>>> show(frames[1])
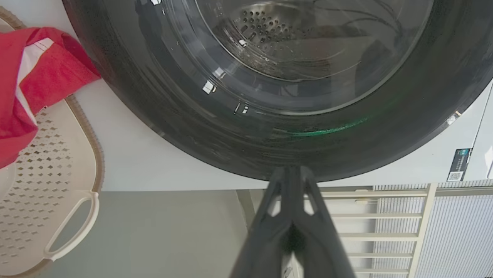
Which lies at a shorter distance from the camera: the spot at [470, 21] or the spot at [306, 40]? The spot at [470, 21].
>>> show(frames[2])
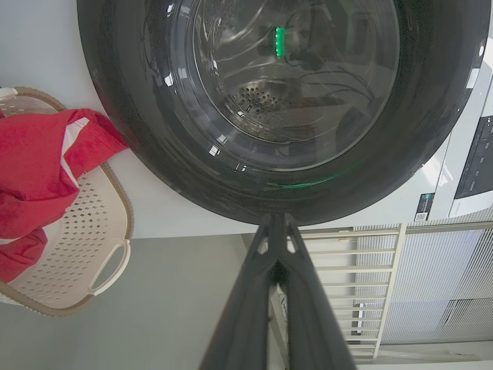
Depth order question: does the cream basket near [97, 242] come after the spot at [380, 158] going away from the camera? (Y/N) Y.
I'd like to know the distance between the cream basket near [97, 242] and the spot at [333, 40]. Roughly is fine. About 51 centimetres.
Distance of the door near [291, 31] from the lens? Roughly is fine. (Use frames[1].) About 38 centimetres.
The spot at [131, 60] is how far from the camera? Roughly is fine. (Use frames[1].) About 36 centimetres.
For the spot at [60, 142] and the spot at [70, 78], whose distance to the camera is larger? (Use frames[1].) The spot at [60, 142].
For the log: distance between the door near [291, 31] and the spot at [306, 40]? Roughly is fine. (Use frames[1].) About 2 centimetres.
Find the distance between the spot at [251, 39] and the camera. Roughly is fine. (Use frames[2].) About 34 centimetres.
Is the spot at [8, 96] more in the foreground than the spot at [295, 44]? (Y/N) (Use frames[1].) Y.
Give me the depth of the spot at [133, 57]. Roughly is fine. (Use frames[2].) About 32 centimetres.
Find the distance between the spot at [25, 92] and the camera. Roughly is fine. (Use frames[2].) About 34 centimetres.
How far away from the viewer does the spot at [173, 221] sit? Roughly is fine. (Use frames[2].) About 53 centimetres.
